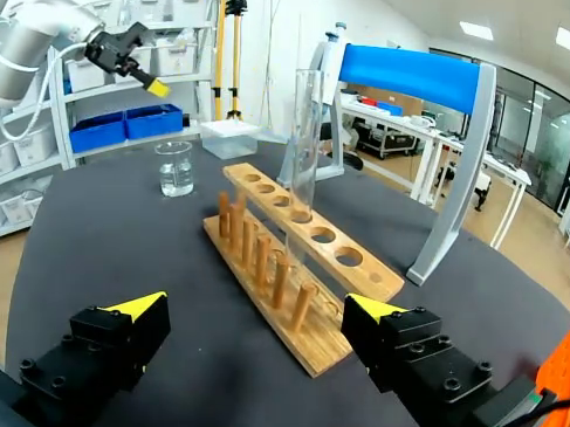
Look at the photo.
When the spot at pixel (x=249, y=19) and the spot at pixel (x=60, y=104) are compared by camera distance, the farther is the spot at pixel (x=249, y=19).
When the spot at pixel (x=135, y=294) and the spot at pixel (x=364, y=95) are compared by camera distance, the farther is the spot at pixel (x=364, y=95).
When the spot at pixel (x=304, y=27) and the spot at pixel (x=407, y=124) are compared by camera distance, the farther is the spot at pixel (x=304, y=27).
Measured from the camera, the spot at pixel (x=220, y=81) is 1.56 meters away.
